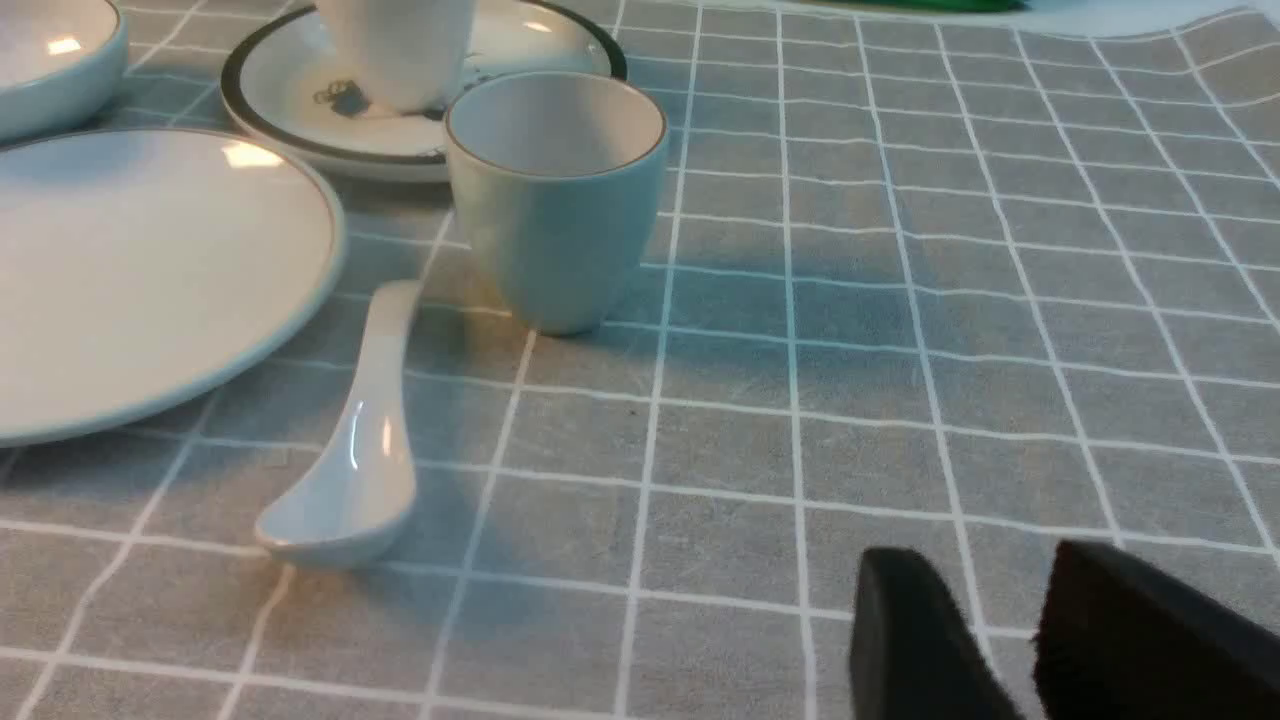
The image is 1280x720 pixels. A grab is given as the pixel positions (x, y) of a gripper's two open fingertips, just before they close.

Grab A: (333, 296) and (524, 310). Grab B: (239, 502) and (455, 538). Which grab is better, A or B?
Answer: B

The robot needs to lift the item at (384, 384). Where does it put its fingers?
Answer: [[318, 407], [449, 420]]

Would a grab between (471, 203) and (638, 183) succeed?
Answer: No

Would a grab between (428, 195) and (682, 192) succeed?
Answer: Yes

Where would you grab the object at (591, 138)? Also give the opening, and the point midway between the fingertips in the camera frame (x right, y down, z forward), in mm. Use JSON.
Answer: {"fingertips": [[427, 195], [684, 195]], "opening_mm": 90, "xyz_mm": [-35, -64, 321]}

